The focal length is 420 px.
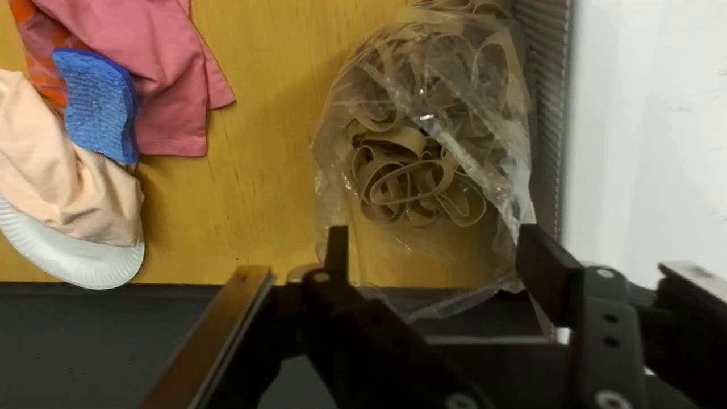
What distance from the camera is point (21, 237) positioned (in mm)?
585

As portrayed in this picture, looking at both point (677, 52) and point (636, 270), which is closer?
point (677, 52)

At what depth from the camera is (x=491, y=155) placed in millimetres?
205

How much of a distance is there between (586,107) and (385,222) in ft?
0.443

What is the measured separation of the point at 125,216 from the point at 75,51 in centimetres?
18.0

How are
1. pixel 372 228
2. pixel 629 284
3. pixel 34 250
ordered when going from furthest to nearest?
pixel 34 250, pixel 372 228, pixel 629 284

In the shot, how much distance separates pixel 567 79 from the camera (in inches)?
8.94

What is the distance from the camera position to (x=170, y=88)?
41.0 cm

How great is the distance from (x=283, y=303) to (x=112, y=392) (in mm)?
565

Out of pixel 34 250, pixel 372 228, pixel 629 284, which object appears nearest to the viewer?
pixel 629 284

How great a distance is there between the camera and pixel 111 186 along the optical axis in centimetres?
44.8

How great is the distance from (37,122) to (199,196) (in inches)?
6.72

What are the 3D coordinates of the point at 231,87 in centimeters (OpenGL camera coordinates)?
(-13.8, 12.3, -43.3)

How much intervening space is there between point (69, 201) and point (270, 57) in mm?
258

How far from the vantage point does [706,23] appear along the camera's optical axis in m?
0.206

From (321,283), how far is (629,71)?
20.1cm

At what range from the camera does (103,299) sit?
2.058ft

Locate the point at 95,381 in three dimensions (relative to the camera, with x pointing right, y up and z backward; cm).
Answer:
(-35.6, -23.4, -55.4)

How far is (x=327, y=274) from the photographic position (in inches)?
4.90

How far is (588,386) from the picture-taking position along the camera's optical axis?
0.072m

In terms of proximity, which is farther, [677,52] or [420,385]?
[677,52]

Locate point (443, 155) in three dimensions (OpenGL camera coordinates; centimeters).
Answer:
(4.9, 3.1, -25.6)

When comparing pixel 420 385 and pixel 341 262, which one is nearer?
pixel 420 385
